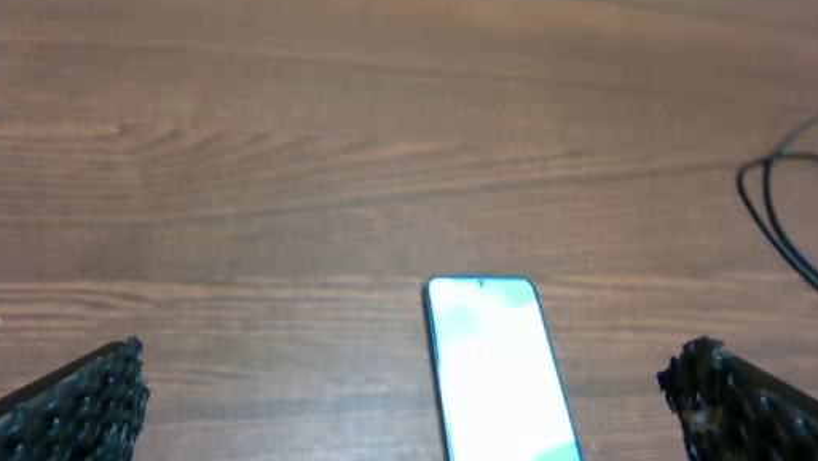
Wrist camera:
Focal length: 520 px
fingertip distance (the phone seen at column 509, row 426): 23 cm
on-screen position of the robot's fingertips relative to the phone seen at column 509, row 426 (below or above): above
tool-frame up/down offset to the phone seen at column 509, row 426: 17 cm down
